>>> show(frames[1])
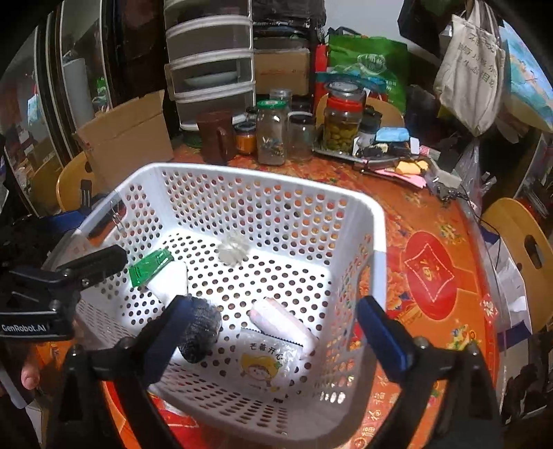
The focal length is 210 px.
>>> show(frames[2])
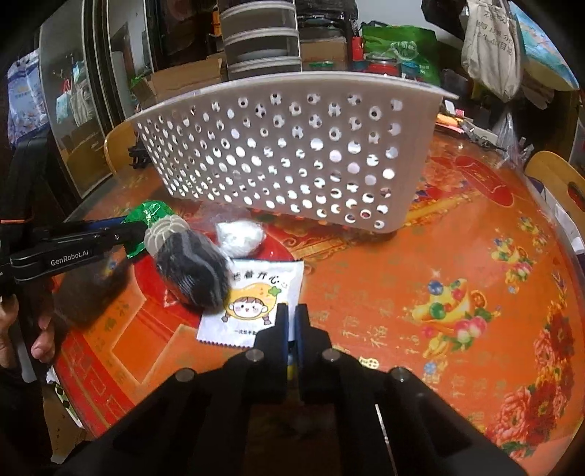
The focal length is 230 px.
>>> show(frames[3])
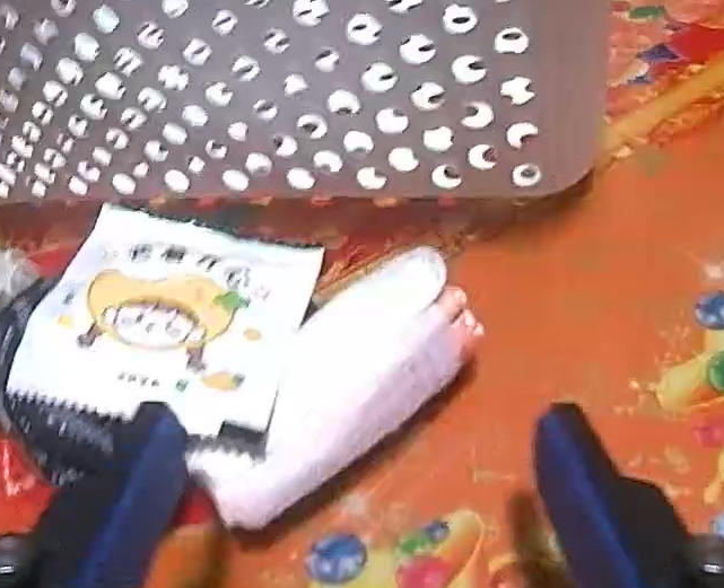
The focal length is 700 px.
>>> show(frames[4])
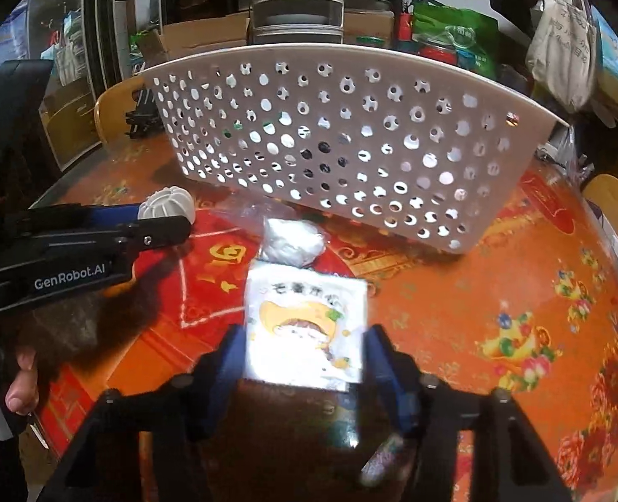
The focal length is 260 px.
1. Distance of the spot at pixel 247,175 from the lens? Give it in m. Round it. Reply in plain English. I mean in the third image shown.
It's roughly 0.22 m from the lens.
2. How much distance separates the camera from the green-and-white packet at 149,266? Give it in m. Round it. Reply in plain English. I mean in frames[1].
0.25 m from the camera.
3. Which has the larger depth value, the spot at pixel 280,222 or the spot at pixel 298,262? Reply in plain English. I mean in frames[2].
Probably the spot at pixel 280,222.
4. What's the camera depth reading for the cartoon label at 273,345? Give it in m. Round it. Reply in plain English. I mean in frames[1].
Roughly 0.19 m.
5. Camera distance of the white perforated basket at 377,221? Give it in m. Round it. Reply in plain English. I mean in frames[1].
It's 0.17 m away.
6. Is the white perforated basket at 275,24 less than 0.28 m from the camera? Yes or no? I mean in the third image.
yes
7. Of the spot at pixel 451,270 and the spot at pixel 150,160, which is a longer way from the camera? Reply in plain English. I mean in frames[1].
Looks like the spot at pixel 150,160.
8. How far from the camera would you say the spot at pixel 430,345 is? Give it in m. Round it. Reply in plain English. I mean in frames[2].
Somewhere near 0.12 m.
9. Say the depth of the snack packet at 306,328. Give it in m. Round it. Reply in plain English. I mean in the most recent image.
Its depth is about 0.12 m.
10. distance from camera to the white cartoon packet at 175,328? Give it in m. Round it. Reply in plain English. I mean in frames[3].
The camera is 0.16 m from the white cartoon packet at 175,328.
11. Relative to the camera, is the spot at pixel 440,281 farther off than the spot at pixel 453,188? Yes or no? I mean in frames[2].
no
